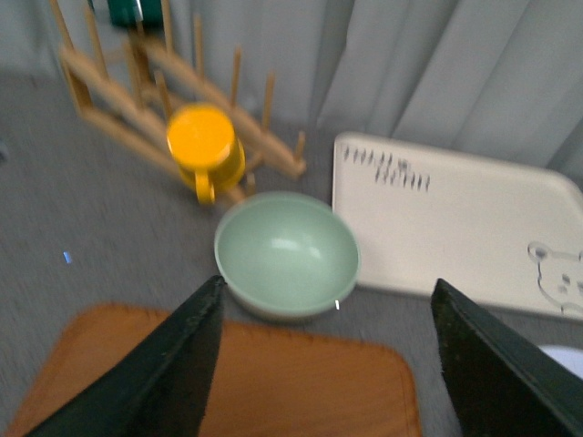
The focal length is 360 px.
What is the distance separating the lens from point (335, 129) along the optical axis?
603mm

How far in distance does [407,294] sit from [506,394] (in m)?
0.338

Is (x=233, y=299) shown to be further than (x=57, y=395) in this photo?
Yes

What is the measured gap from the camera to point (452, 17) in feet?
1.494

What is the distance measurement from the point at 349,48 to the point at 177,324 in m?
0.509

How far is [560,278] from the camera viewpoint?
447mm

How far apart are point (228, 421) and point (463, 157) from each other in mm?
531

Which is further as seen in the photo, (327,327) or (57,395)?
(327,327)

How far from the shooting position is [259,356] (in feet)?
1.016

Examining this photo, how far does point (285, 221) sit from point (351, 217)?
0.106 meters

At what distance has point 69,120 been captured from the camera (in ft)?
1.681

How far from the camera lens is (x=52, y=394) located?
0.267m

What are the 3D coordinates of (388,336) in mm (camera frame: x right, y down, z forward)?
(95, 110, 355)

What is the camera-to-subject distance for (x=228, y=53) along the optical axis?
0.528 m

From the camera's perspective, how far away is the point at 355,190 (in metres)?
0.499

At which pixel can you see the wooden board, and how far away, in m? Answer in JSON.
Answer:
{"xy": [301, 381], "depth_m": 0.301}

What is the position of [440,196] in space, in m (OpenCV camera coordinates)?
(0.216, -0.040, 0.523)

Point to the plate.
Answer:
(564,357)
